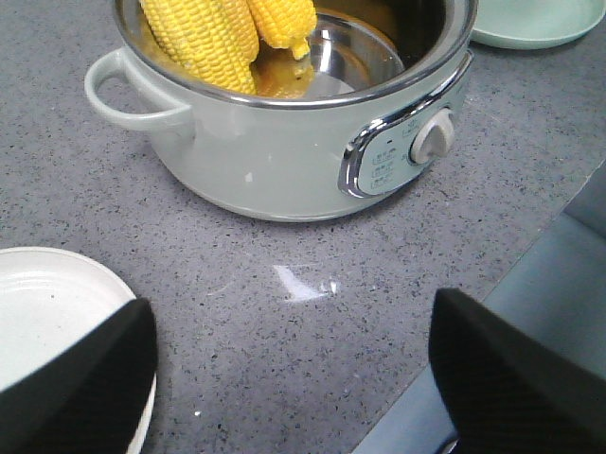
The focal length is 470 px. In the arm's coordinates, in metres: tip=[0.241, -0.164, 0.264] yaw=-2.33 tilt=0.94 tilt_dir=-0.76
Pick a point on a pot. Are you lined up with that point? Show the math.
Pot: pixel (325, 153)
Going straight down, the gripper lands at: (283, 430)
Offset right in the picture ≈ 0.023 m
Offset up in the picture ≈ 0.137 m
Picture right, in the arm's axes = (cos(yaw), sin(yaw)) = (cos(-2.33), sin(-2.33)) = (-0.688, -0.725)
Picture up, in the arm's axes = (-sin(yaw), cos(yaw)) = (0.725, -0.688)
Move = offset right × picture right + offset up × picture up = 0.023 × (-0.688, -0.725) + 0.137 × (0.725, -0.688) = (0.084, -0.111) m
Goal = tip + move = (0.241, -0.164) + (0.084, -0.111) = (0.325, -0.275) m
Distance to move = √(0.084² + (-0.111)²) = 0.139 m
Lined up (within 0.02 m)? 0.139 ≥ 0.02, so no
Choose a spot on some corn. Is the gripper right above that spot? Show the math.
Corn: pixel (285, 23)
Going straight down, the gripper lands at: (283, 430)
Offset right in the picture ≈ -0.002 m
Offset up in the picture ≈ 0.266 m
Picture right, in the arm's axes = (cos(yaw), sin(yaw)) = (cos(-2.33), sin(-2.33)) = (-0.688, -0.725)
Picture up, in the arm's axes = (-sin(yaw), cos(yaw)) = (0.725, -0.688)
Move = offset right × picture right + offset up × picture up = -0.002 × (-0.688, -0.725) + 0.266 × (0.725, -0.688) = (0.194, -0.182) m
Goal = tip + move = (0.241, -0.164) + (0.194, -0.182) = (0.435, -0.346) m
Distance to move = √(0.194² + (-0.182)²) = 0.266 m
Lined up (within 0.02 m)? 0.266 ≥ 0.02, so no
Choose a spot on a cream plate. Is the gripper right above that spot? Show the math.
Cream plate: pixel (58, 293)
Going straight down, the gripper lands at: (283, 430)
Offset right in the picture ≈ -0.154 m
Offset up in the picture ≈ 0.084 m
Picture right, in the arm's axes = (cos(yaw), sin(yaw)) = (cos(-2.33), sin(-2.33)) = (-0.688, -0.725)
Picture up, in the arm's axes = (-sin(yaw), cos(yaw)) = (0.725, -0.688)
Move = offset right × picture right + offset up × picture up = -0.154 × (-0.688, -0.725) + 0.084 × (0.725, -0.688) = (0.167, 0.054) m
Goal = tip + move = (0.241, -0.164) + (0.167, 0.054) = (0.408, -0.110) m
Distance to move = √(0.167² + 0.054²) = 0.176 m
Lined up (within 0.02 m)? 0.176 ≥ 0.02, so no
